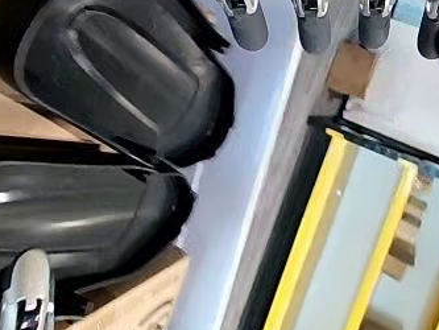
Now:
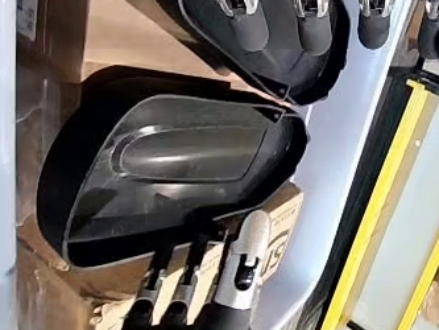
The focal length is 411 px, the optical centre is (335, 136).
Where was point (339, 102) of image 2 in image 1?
[230, 160]
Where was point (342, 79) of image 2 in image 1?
[230, 138]
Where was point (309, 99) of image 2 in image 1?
[190, 160]
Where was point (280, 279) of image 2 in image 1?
out of view
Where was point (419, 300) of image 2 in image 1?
out of view
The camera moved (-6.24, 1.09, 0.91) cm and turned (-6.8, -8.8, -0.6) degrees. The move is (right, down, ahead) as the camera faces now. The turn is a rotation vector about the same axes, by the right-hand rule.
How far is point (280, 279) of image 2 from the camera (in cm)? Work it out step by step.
Same point in image 1: out of view, so can't triangulate
Estimated depth ≈ 63.1 cm
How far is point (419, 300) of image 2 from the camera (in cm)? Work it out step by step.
Same point in image 1: out of view, so can't triangulate
Estimated depth ≈ 162.7 cm
